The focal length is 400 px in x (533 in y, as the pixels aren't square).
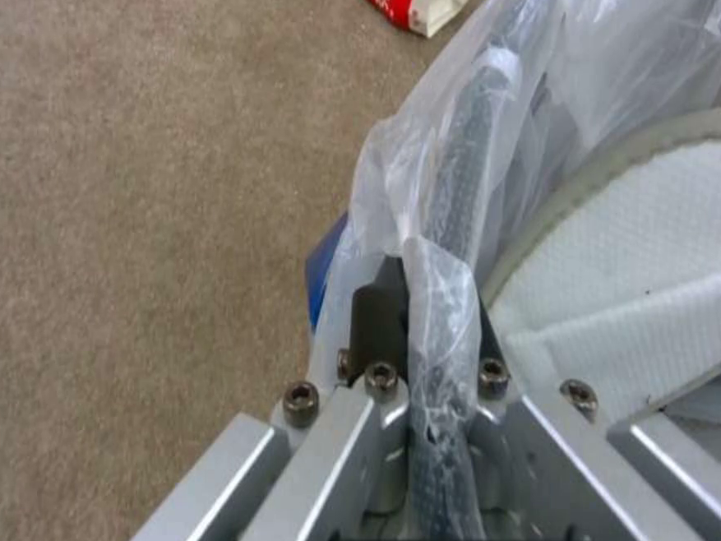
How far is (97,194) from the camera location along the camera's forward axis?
1.227 feet

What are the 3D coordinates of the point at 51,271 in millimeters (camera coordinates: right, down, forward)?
(-266, 1, 346)

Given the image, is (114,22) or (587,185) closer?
(587,185)

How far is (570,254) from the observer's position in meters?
0.18

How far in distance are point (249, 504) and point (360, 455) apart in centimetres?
2.2

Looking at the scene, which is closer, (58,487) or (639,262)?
(639,262)

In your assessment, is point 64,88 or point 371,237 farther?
point 64,88

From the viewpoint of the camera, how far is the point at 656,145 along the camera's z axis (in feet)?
0.55

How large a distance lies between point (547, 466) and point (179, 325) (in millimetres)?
348

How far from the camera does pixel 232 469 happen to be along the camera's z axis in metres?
0.07

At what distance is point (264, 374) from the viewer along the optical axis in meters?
0.37

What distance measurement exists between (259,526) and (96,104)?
44.1cm

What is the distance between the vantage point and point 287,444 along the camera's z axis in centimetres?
8.4

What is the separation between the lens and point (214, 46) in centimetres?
45.0

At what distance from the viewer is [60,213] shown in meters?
0.36

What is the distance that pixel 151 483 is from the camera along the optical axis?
0.32 m

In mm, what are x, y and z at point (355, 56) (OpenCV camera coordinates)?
(-6, -202, 505)

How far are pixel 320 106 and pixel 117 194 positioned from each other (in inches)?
8.72

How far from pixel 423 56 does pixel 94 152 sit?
394mm

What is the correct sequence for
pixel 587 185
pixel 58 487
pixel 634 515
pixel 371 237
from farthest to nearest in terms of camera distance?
pixel 58 487 > pixel 587 185 > pixel 371 237 > pixel 634 515

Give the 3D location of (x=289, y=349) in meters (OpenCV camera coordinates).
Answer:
(-0.068, 0.058, 0.386)

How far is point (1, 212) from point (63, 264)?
62mm

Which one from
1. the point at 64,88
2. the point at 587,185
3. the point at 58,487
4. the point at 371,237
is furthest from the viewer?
the point at 64,88
